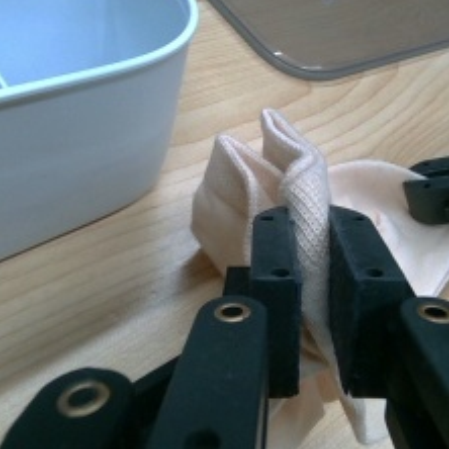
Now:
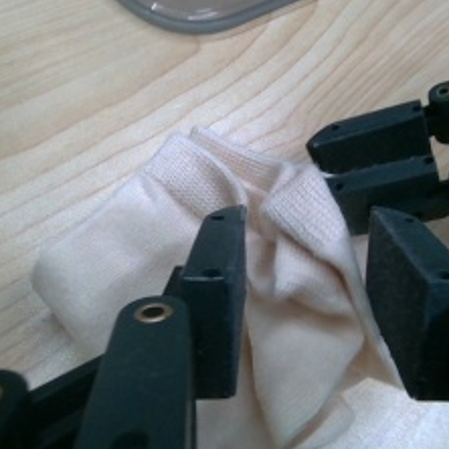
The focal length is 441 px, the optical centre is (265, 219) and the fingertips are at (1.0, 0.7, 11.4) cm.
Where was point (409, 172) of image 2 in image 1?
out of view
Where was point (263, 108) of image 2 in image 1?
[356, 139]
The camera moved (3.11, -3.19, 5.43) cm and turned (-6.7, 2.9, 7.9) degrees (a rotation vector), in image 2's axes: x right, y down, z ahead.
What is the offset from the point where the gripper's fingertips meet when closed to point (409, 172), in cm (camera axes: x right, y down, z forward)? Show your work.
Same point in image 1: out of view, so can't triangulate
Depth ≈ 12.7 cm
Right of the camera = (x - centre x) * depth / focal length = (409 - 265) * 12.7 / 441 = 4.1 cm
Down from the camera = (y - centre y) * depth / focal length = (172 - 219) * 12.7 / 441 = -1.4 cm
From the fingertips = (right, down, depth) - fingertips = (4.1, -1.4, 12.7) - (1.0, 0.7, 11.4) = (3.1, -2.1, 1.3) cm
Between the fingers? no
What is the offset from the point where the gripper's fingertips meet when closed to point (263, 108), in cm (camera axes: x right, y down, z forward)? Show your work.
Same point in image 1: (356, 139)
Lens distortion: small
With the camera's turn undone = (356, 139) rotated by (6.7, -2.9, -7.9) degrees = (320, 75)
Parallax in x = 320 - 263 = 57 px
Pixels from centre = 320 - 265 = 55 px
Depth = (focal length * move right - pixels from centre * move ahead) / parallax = (441 * 3.11 - 55 * 5.43) / 57 = (1371.51 - 298.65) / 57 = 1072.86 / 57 = 18.8 cm
Right of the camera = (x - centre x) * depth / focal length = (263 - 265) * 18.8 / 441 = -0.1 cm
Down from the camera = (y - centre y) * depth / focal length = (108 - 219) * 18.8 / 441 = -4.7 cm
From the fingertips = (right, down, depth) - fingertips = (-0.1, -4.7, 18.8) - (1.0, 0.7, 11.4) = (-1.1, -5.4, 7.4) cm
Between the fingers? no
